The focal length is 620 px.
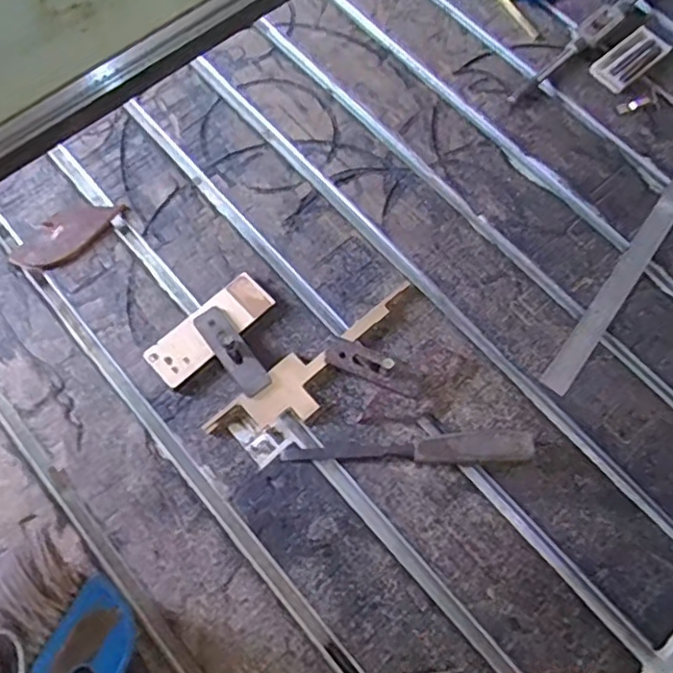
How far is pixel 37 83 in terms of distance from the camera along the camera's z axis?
0.315m

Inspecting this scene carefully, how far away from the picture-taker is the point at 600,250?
26.61 inches

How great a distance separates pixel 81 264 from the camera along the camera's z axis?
655 mm

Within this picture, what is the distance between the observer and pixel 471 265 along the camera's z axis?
66.6cm

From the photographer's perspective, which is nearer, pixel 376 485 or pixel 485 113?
pixel 376 485

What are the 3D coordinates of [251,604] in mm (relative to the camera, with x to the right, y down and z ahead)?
(-74, 233, 551)

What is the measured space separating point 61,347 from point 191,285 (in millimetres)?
143

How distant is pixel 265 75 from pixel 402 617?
23.94 inches

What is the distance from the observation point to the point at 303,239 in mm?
674

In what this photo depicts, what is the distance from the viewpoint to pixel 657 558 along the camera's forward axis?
56.8cm

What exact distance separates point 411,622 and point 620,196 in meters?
0.499

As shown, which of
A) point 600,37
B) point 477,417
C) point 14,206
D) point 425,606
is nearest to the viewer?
point 425,606

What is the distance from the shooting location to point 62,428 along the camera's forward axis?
1.963 feet

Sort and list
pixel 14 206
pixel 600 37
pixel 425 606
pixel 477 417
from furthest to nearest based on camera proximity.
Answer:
pixel 600 37
pixel 14 206
pixel 477 417
pixel 425 606

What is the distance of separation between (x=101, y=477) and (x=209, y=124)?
0.407 meters

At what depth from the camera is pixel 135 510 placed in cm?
57.5

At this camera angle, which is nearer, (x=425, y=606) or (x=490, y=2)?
(x=425, y=606)

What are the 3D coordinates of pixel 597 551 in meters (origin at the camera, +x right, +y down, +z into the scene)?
(0.236, 0.194, 0.567)

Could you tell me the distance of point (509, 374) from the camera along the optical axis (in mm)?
634

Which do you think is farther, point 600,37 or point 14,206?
point 600,37

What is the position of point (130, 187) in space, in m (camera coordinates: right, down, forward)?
(-0.227, -0.164, 0.684)

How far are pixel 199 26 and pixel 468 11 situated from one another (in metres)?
0.560

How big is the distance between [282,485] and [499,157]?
1.439 feet
